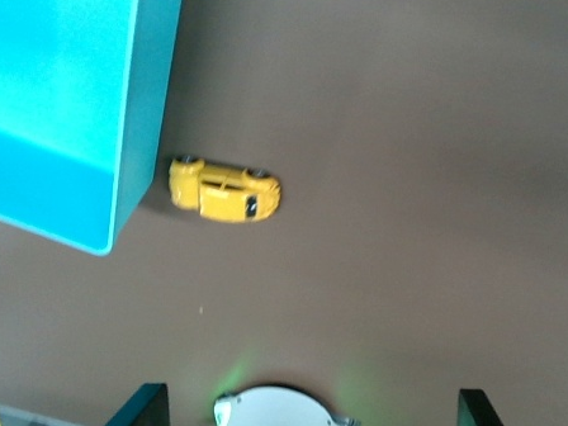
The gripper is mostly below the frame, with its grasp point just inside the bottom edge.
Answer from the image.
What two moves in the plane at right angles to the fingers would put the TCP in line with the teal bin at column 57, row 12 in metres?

0.229 metres left, 0.221 metres up.

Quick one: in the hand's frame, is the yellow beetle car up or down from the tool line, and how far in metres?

0.070 metres up.

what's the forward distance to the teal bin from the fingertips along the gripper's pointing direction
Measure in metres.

About 0.260 metres.

